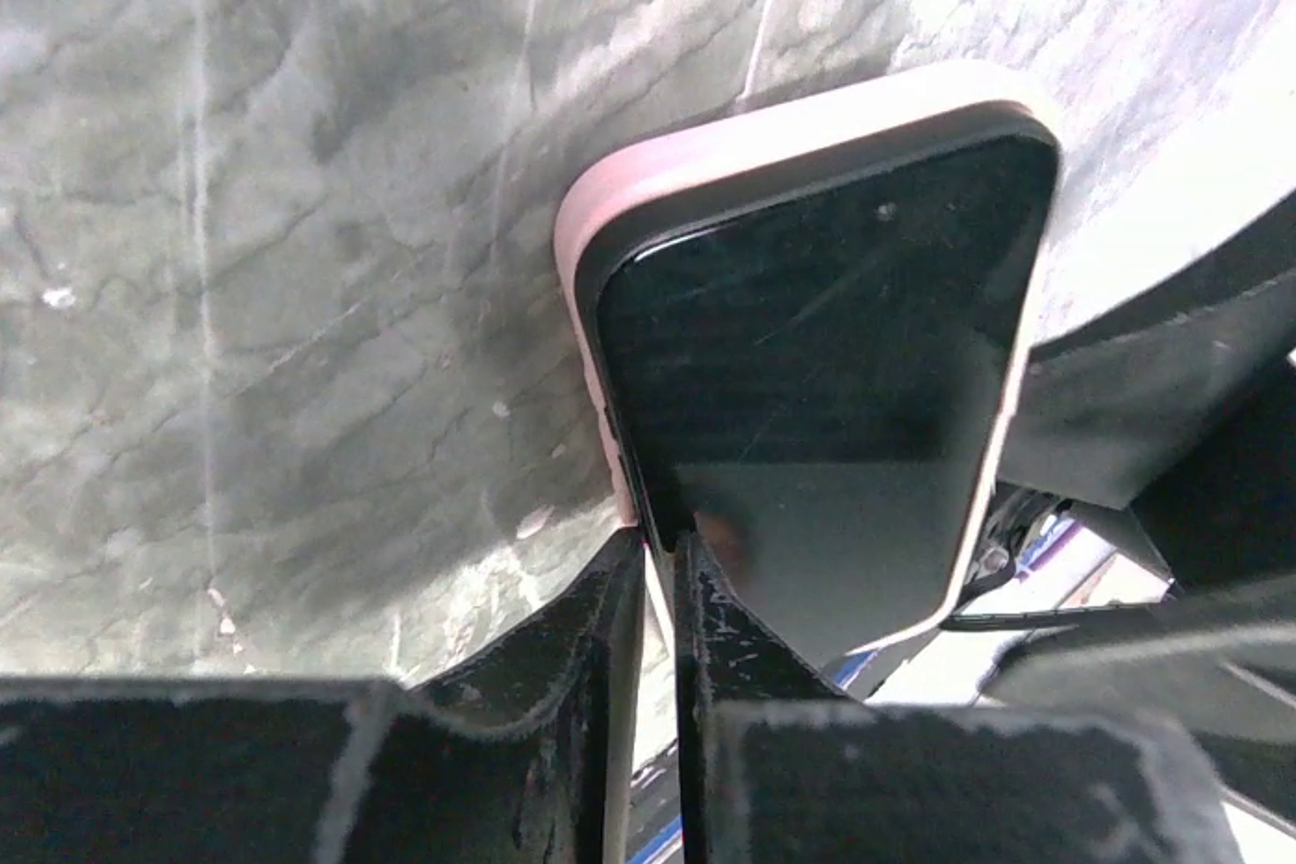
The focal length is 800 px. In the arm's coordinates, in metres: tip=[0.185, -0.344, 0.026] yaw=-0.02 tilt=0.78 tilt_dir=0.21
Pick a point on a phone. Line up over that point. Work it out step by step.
Phone: pixel (816, 371)
Spot straight below the gripper: (604, 498)
Gap right in the picture ≈ 0.023 m
Gap up in the picture ≈ 0.035 m
Picture right, in the arm's axes = (cos(yaw), sin(yaw)) = (cos(-0.02), sin(-0.02)) = (1.000, -0.020)
Picture up, in the arm's axes = (-sin(yaw), cos(yaw)) = (0.020, 1.000)
Move = gap right × picture right + gap up × picture up = 0.023 × (1.000, -0.020) + 0.035 × (0.020, 1.000) = (0.024, 0.035) m
Goal = tip + move = (0.185, -0.344) + (0.024, 0.035) = (0.209, -0.309) m
Length of the move = √(0.024² + 0.035²) = 0.042 m
Lined up to begin with (within 0.02 m)? 0.042 ≥ 0.02, so no
